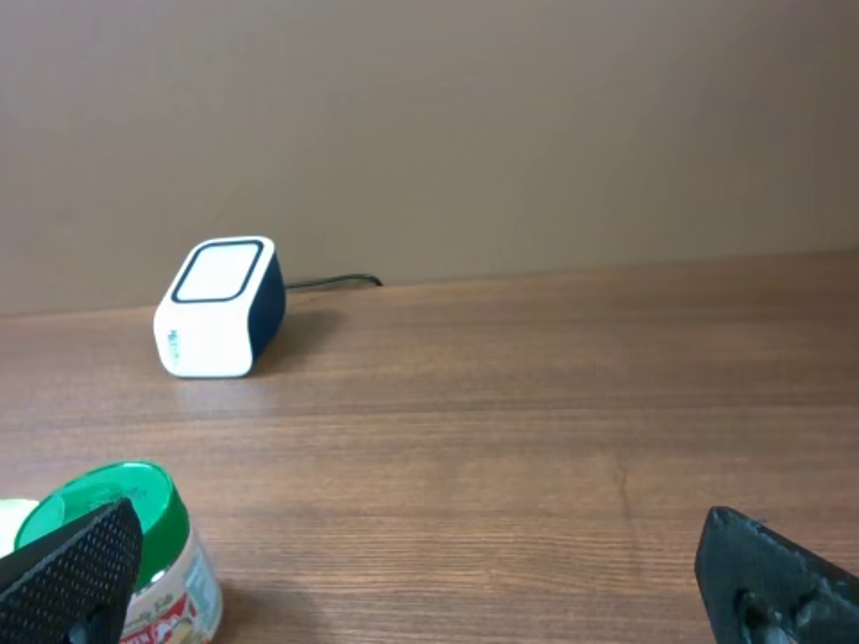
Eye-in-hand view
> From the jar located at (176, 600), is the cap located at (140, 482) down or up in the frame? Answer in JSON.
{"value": "up"}
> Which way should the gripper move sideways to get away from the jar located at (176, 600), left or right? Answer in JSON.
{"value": "right"}
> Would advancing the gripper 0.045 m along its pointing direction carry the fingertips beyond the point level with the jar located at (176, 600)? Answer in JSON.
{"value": false}
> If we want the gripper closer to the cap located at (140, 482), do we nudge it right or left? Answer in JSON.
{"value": "left"}
